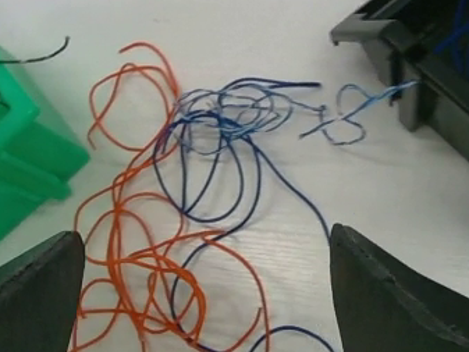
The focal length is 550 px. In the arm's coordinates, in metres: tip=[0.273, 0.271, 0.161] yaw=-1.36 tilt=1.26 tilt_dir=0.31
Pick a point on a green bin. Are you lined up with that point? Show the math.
Green bin: at (21, 164)
Where the gripper would land if it went straight down: (299, 307)
Offset right in the image ~ -0.124 m
Offset up in the image ~ 0.069 m
Image right, in the arm's axes = (cos(yaw), sin(yaw)) = (cos(-1.36), sin(-1.36)) = (0.209, -0.978)
Image up, in the arm's axes = (-sin(yaw), cos(yaw)) = (0.978, 0.209)
Move = offset right * image right + offset up * image up = -0.124 * (0.209, -0.978) + 0.069 * (0.978, 0.209) = (0.042, 0.136) m
Target = tip + move = (0.273, 0.271) + (0.042, 0.136) = (0.315, 0.407) m
Length of the move = sqrt(0.042**2 + 0.136**2) = 0.142 m
Lined up (within 0.02 m)? 0.142 >= 0.02, so no
